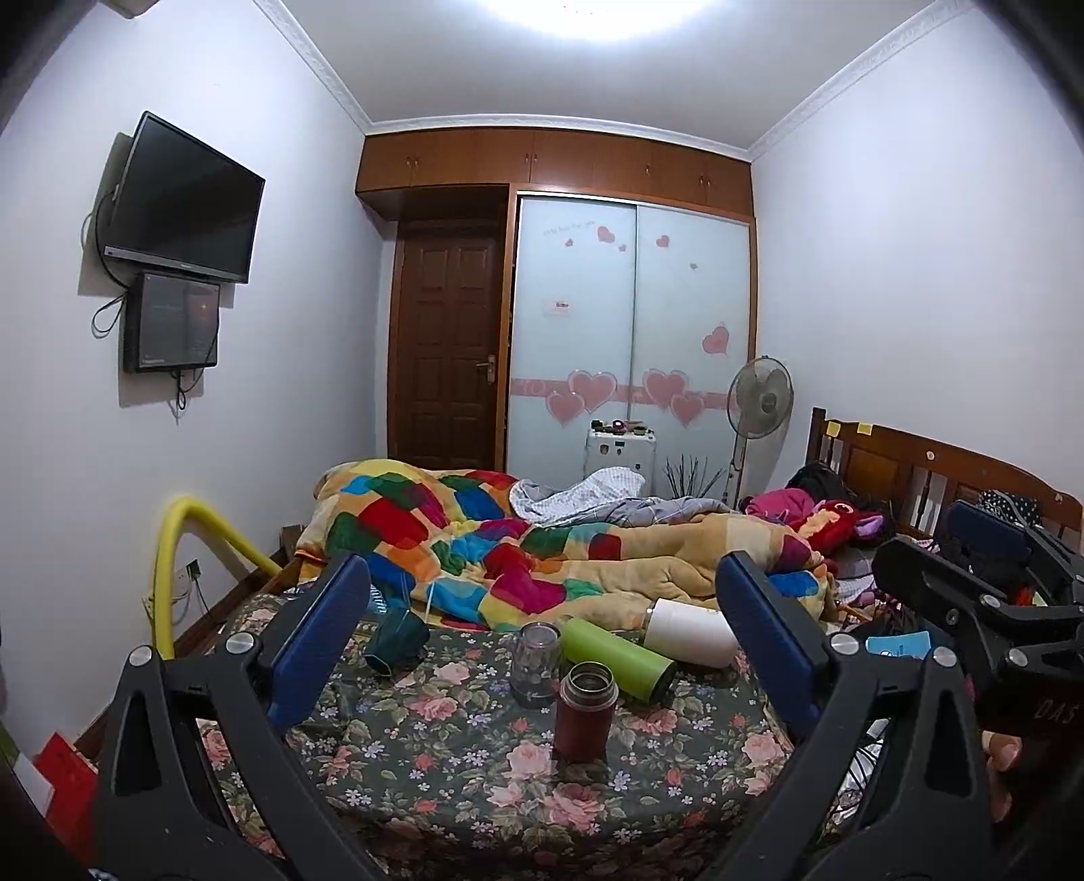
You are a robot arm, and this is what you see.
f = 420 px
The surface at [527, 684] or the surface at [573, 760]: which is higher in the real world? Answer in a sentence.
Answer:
The one that's higher is the surface at [527, 684].
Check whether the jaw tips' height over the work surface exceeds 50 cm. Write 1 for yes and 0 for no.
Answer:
0.
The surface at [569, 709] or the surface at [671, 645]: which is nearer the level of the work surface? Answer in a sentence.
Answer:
Of the surface at [569, 709] and the surface at [671, 645], the surface at [671, 645] is lower.
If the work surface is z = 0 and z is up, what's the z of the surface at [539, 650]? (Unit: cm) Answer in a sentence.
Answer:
Relative to the work surface, the height of the surface at [539, 650] is 7.8 cm.
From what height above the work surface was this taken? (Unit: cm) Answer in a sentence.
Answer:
The lens's height over the work surface is 42.9 cm.
